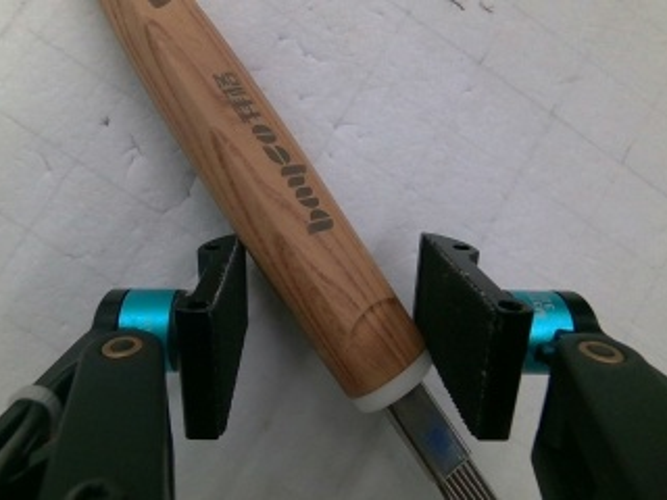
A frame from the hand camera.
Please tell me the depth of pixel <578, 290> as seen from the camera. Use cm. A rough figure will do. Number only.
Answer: 13
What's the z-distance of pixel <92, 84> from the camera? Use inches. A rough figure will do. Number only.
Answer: 4
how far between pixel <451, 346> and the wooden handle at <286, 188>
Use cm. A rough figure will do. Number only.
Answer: 4
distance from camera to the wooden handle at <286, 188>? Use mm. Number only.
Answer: 80
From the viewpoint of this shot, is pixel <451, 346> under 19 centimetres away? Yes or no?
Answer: yes
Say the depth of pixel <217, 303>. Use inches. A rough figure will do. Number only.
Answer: 3
